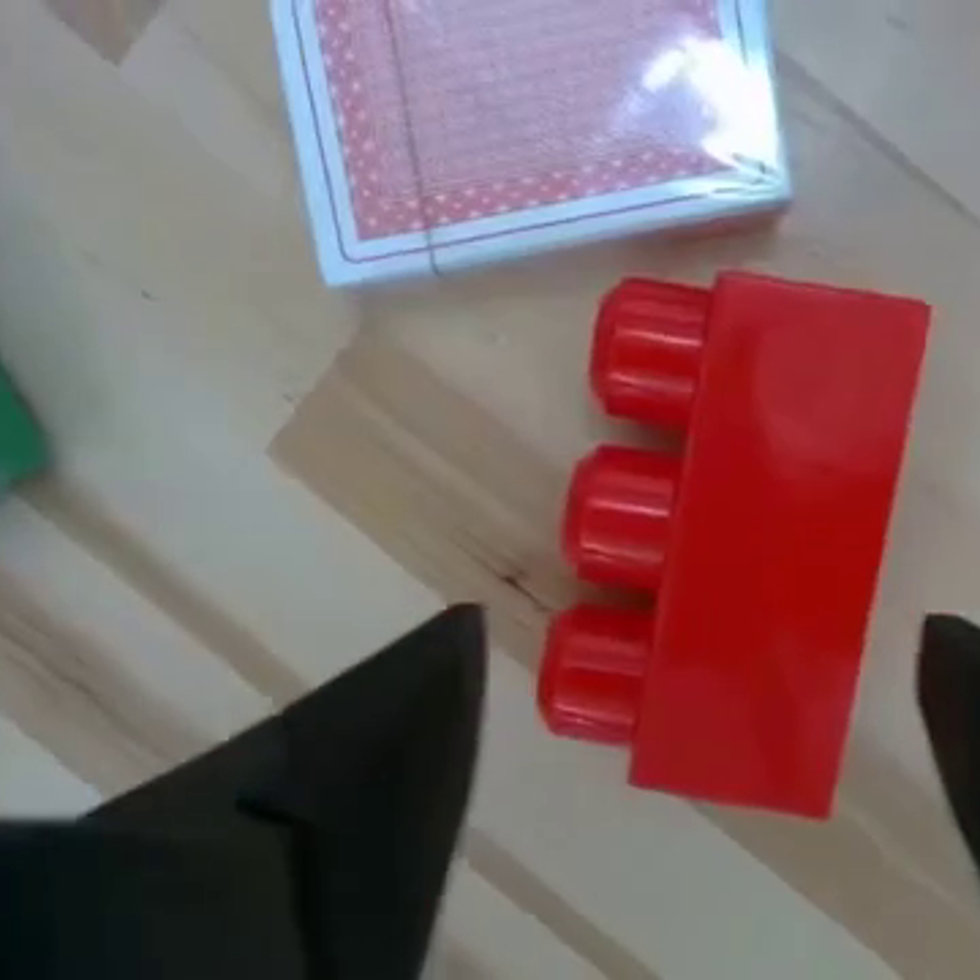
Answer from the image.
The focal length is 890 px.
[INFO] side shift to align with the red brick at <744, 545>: right 11 mm
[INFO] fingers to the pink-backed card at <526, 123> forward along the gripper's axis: 81 mm
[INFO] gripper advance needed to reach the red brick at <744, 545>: 48 mm
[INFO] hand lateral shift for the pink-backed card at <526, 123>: left 28 mm
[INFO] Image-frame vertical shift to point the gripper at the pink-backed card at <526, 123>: up
